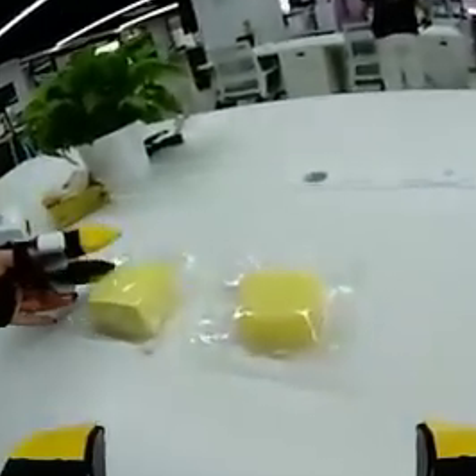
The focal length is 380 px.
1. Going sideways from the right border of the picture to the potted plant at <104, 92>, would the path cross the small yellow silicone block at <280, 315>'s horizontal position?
yes
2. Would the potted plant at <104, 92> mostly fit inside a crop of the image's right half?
no
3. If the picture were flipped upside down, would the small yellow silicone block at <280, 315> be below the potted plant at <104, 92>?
no
